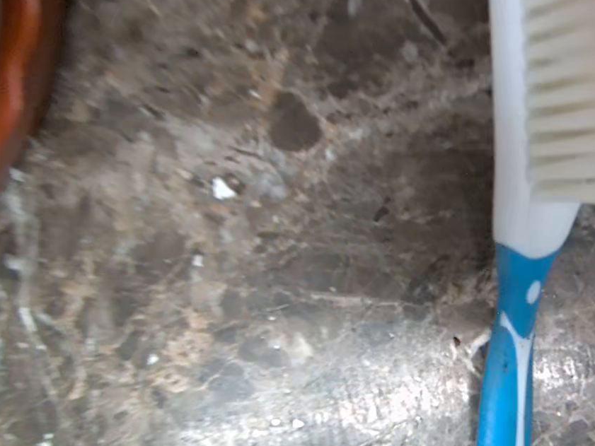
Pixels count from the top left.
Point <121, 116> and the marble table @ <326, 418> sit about 11.4 cm from each other.
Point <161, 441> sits 18.4 cm from the camera.
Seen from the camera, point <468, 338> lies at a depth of 14.8 cm.
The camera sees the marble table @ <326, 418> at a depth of 16.5 cm.
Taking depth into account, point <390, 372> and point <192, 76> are 10.9 cm apart.
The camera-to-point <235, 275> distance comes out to 16.8 cm.
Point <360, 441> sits 16.3 cm from the camera.
